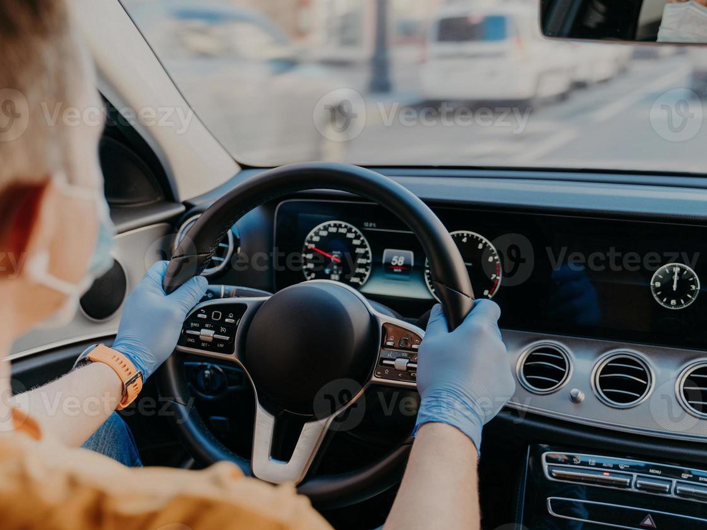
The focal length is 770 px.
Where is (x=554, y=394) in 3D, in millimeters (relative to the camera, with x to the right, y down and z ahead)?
(567, 365, 2153)

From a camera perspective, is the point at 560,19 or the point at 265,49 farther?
the point at 265,49

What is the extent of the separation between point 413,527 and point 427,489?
72 mm

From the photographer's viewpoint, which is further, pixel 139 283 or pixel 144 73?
pixel 144 73

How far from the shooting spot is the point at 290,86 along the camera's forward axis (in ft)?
49.6

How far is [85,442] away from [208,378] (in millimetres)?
453

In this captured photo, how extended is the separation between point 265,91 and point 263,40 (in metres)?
1.70

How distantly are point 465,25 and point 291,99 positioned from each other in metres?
3.40

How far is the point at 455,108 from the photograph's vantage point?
43.5 ft

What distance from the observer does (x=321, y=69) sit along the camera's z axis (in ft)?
54.3

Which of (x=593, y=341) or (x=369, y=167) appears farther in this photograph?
(x=369, y=167)

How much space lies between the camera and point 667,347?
2.15m

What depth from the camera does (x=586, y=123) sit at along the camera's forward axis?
12.0m

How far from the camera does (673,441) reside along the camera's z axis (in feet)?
6.58

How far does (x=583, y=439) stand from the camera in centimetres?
210

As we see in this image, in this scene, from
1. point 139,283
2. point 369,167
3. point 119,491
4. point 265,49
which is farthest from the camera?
point 265,49

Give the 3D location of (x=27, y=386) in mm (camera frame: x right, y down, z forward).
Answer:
(-945, 354, 2270)

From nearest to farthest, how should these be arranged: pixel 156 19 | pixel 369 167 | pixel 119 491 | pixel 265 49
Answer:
pixel 119 491
pixel 369 167
pixel 156 19
pixel 265 49

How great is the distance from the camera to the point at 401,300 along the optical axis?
2.39 metres

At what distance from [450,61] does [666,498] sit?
12.4 m

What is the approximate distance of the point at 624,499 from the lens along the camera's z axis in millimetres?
2049

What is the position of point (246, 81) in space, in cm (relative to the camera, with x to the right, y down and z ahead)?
(-210, -363, 1541)

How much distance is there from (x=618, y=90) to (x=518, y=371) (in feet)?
47.6
